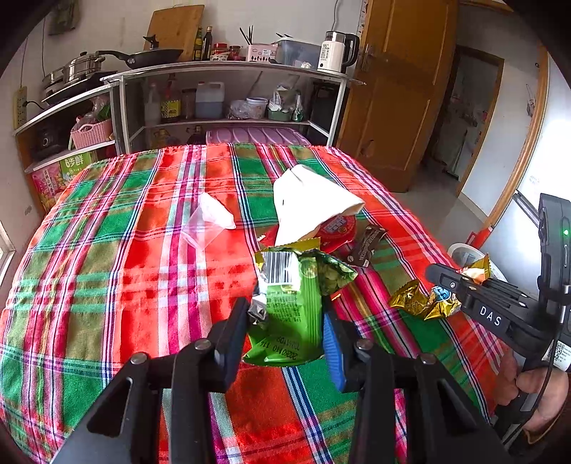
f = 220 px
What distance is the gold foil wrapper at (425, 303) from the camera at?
~163 millimetres
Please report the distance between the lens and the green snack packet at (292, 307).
~102 millimetres
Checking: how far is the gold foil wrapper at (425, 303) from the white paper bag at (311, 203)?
~136 millimetres
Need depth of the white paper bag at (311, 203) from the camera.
~174 millimetres
